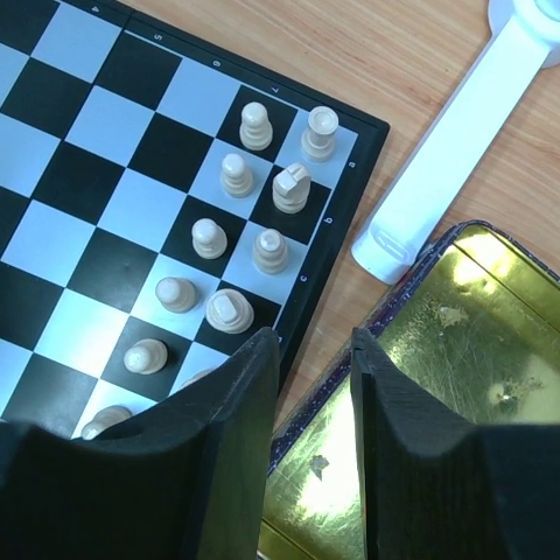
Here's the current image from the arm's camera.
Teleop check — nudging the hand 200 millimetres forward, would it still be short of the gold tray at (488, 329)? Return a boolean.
False

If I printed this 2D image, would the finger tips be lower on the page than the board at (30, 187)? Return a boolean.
True.

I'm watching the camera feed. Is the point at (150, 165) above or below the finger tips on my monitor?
Above.

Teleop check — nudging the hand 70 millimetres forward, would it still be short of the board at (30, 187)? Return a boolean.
True

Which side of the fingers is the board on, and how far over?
Left: 135 millimetres.

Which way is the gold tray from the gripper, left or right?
Right.

